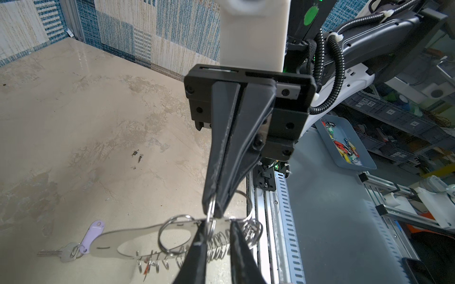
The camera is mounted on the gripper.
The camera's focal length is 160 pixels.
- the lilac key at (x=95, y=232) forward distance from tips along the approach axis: 12 cm
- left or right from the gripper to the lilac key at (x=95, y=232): left
